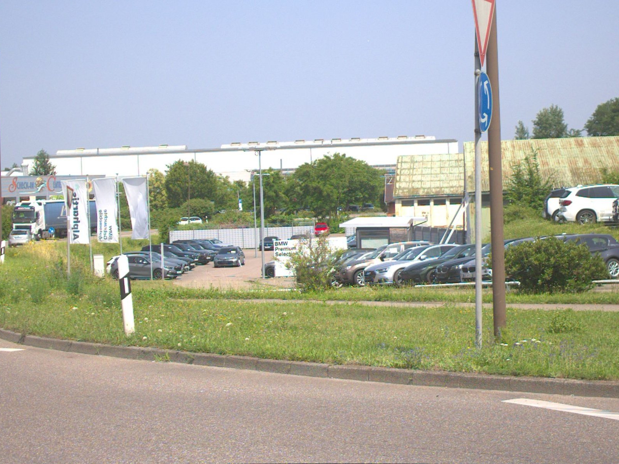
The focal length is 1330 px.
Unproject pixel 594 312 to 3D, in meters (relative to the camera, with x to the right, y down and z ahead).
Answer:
(4.72, 1.32, 21.84)

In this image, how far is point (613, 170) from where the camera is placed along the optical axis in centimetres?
6407

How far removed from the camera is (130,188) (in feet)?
242

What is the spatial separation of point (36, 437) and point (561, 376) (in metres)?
4.37

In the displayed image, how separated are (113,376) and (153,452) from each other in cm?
448

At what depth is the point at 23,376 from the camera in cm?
1339

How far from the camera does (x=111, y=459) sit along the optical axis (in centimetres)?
860

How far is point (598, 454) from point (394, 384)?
12.7 ft

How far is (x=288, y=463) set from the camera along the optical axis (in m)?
8.24

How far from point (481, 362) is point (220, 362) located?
2.90m

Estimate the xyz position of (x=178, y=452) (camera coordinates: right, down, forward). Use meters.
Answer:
(-0.86, 1.44, 8.68)

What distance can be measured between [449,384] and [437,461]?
348cm

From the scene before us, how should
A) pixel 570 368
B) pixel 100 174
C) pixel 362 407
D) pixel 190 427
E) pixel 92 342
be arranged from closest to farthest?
pixel 190 427, pixel 362 407, pixel 570 368, pixel 92 342, pixel 100 174

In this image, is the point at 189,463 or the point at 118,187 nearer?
the point at 189,463

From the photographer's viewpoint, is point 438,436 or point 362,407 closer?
point 438,436

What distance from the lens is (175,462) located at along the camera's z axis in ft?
27.4

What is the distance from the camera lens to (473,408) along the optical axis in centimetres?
1029

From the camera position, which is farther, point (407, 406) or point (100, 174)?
point (100, 174)

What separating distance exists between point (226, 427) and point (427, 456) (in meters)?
1.87

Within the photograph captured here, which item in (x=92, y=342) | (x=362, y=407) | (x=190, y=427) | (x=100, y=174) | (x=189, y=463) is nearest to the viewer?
(x=189, y=463)

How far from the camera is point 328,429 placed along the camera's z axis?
9539 mm

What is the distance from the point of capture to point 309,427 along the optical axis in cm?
960

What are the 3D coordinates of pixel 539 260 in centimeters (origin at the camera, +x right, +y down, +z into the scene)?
(474, 59, 2729)
